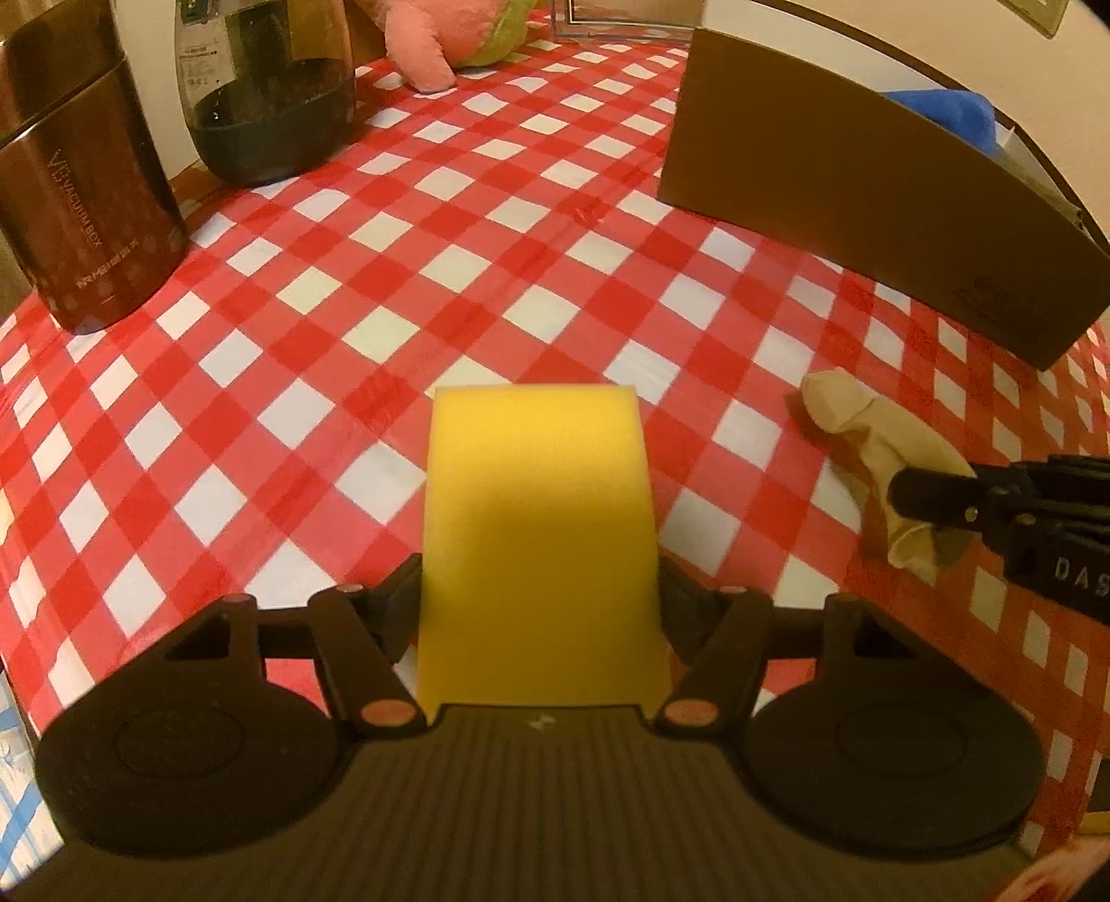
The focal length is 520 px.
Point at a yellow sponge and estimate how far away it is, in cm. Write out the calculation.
Position in the image: (541, 556)
Opposite edges: (424, 551), (657, 550)
Size in the image = √((657 - 424)² + (551 - 550)²) = 233 px
Real size ≈ 6.4 cm
Distance from the camera = focal length × real size / size in the image = 520 × 6.4 / 233 = 14.3 cm
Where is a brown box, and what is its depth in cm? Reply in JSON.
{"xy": [784, 148], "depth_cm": 22.2}
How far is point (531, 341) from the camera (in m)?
0.228
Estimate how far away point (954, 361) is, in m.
0.244
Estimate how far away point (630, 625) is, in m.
0.128
